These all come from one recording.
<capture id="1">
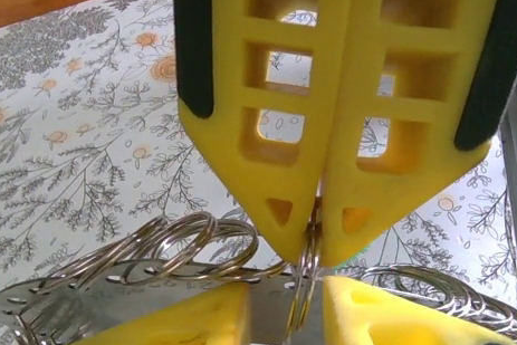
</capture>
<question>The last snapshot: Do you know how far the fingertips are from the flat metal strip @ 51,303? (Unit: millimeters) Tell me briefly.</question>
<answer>approx 51 mm</answer>
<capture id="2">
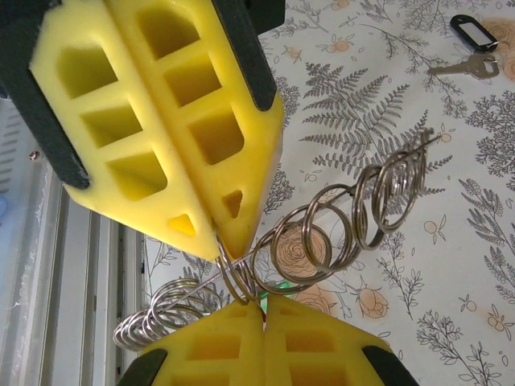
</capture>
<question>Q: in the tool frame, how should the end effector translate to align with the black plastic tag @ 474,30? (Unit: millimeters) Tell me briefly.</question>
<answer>Shift 185 mm right and 85 mm up.</answer>
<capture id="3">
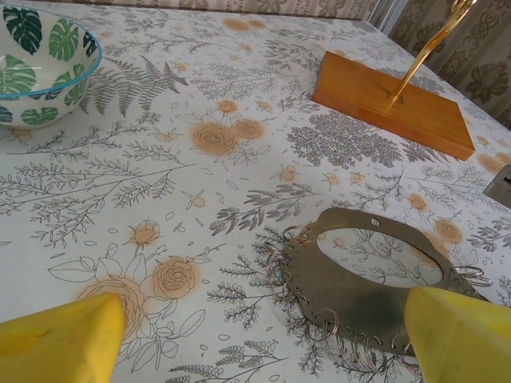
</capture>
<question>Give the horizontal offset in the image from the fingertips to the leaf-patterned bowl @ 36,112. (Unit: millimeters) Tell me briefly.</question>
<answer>Maybe 156 mm left.</answer>
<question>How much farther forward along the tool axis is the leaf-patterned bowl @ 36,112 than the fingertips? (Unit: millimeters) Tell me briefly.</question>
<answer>About 146 mm, forward only.</answer>
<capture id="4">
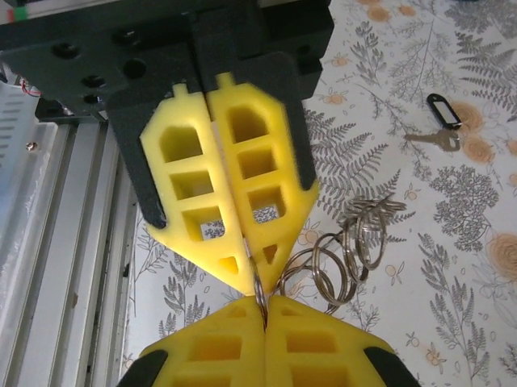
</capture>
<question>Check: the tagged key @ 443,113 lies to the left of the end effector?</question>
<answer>No.</answer>
